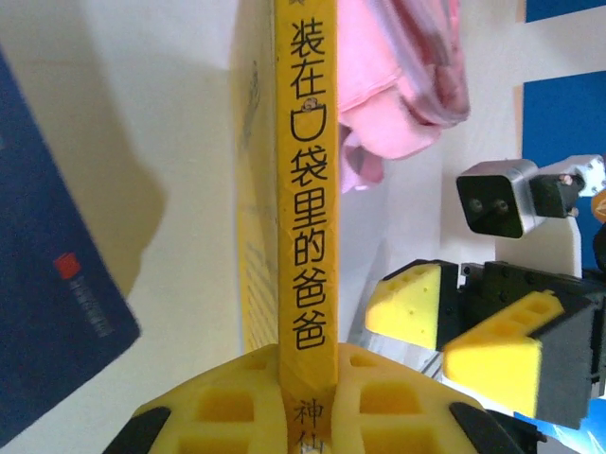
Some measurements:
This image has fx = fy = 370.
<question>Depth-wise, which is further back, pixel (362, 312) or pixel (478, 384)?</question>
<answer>Pixel (362, 312)</answer>
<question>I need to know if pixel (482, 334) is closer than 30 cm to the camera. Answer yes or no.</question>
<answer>Yes</answer>
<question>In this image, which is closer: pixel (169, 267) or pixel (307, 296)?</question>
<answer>Pixel (307, 296)</answer>
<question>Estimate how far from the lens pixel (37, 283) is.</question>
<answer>11.3 cm</answer>
